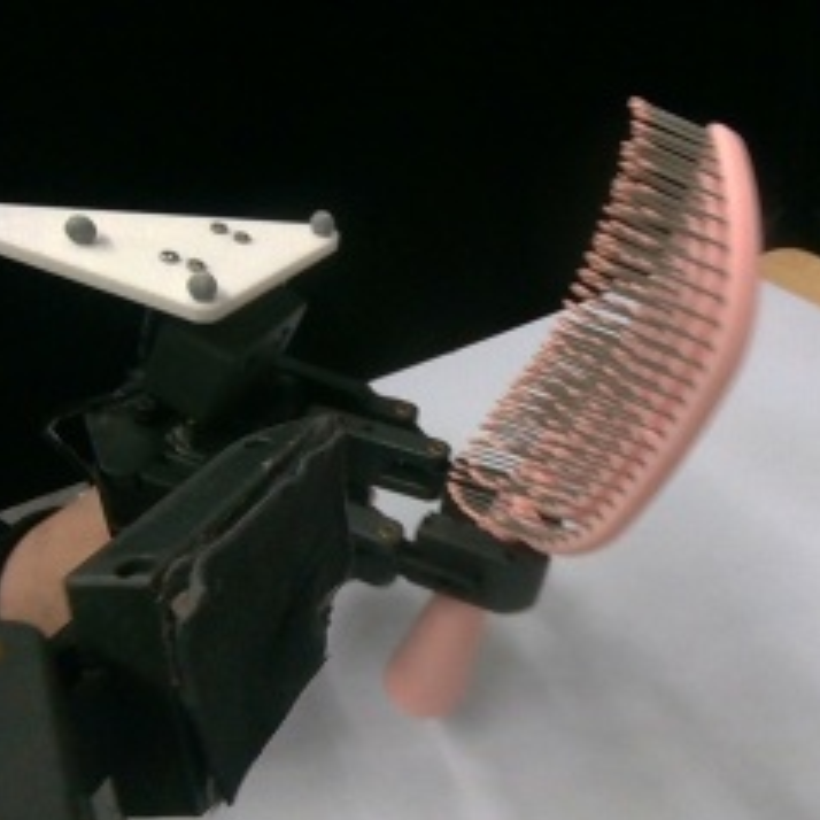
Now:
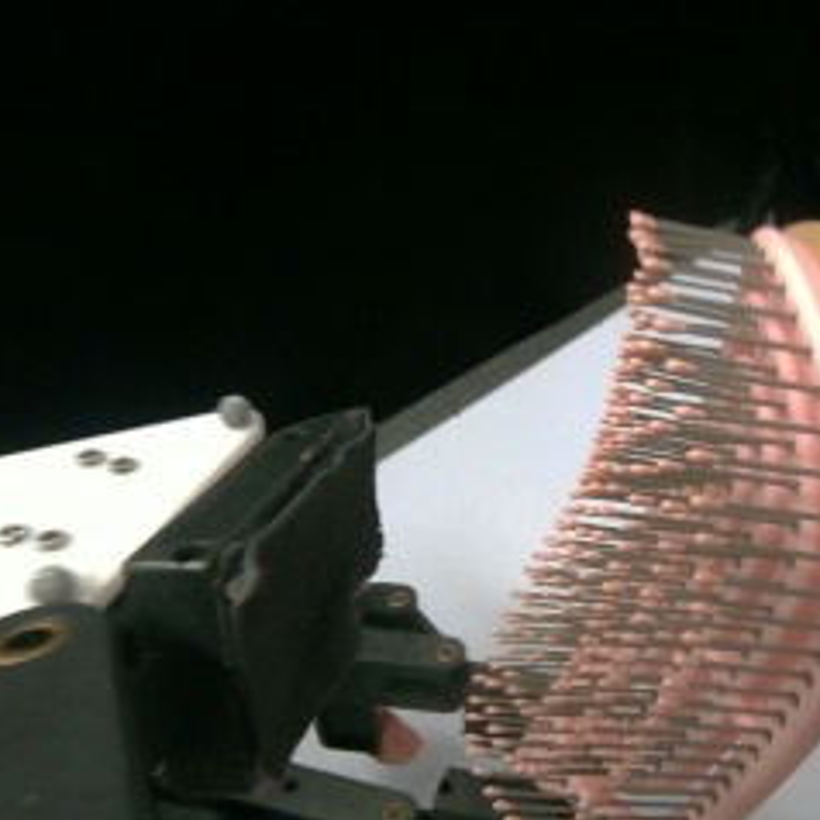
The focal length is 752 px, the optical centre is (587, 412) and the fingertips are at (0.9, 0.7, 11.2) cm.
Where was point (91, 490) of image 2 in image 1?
[217, 248]
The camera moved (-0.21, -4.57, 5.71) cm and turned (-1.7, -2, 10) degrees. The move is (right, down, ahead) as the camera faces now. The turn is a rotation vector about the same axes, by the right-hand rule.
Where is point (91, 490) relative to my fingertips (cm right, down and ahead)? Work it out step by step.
Match in image 1: (217, 248)
Lens distortion: small
With the camera's turn undone = (217, 248) rotated by (1.7, 2, -10) degrees = (223, 292)
Shift in y = 292 - 490 = -198 px
Pixels from centre = 292 - 412 = -120 px
Depth = (focal length × move down - pixels from centre × move ahead) / shift = (752 × (-4.57) - (-120) × 5.71) / (-198) = (-3436.64 - (-685.2)) / (-198) = -2751.44 / (-198) = 13.9 cm
Right of the camera = (x - centre x) × depth / focal length = (91 - 587) × 13.9 / 752 = -9.2 cm
Down from the camera = (y - centre y) × depth / focal length = (490 - 412) × 13.9 / 752 = 1.4 cm
Offset = (right, down, depth) - fingertips = (-9.2, 1.4, 13.9) - (0.9, 0.7, 11.2) = (-10.1, 0.7, 2.7) cm
Is that point where the fingertips would close? no
